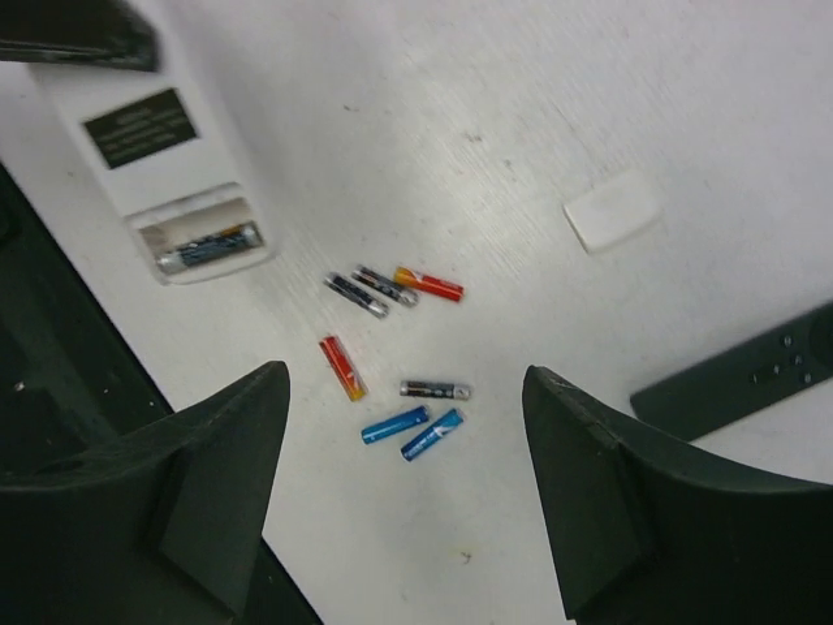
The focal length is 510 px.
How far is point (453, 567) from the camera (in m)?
0.324
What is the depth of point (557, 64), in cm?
30.6
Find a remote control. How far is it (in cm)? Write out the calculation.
Location: (788, 358)
Edges: (730, 350), (757, 409)
Apparent size = √((757 − 730)² + (409 − 350)²) = 65 px
Actual size ≈ 3.6 cm
Depth = focal length × actual size / apparent size = 510 × 3.6 / 65 = 28.2 cm
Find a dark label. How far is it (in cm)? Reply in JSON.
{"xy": [151, 124], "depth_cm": 17.0}
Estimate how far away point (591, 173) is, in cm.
30.6
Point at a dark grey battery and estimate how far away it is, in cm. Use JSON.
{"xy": [236, 240], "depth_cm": 19.3}
